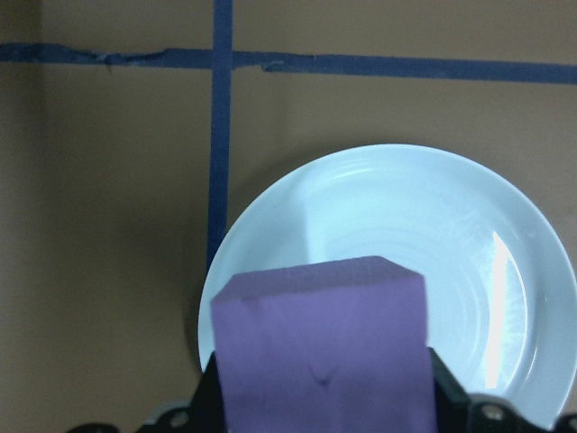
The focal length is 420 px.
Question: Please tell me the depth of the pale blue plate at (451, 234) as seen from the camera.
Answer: 8.7 inches

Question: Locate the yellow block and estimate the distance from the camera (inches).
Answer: no yellow block visible

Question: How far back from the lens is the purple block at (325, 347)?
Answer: 4.8 inches

